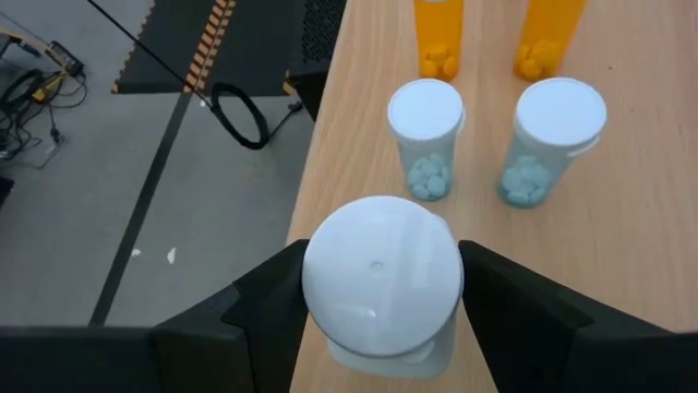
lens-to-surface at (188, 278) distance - 1.3 metres
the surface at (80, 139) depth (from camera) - 1.7 metres
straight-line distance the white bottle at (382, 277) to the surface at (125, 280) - 1.6 metres
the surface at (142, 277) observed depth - 1.3 metres
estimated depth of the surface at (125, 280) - 1.4 metres
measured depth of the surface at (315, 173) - 0.2 metres
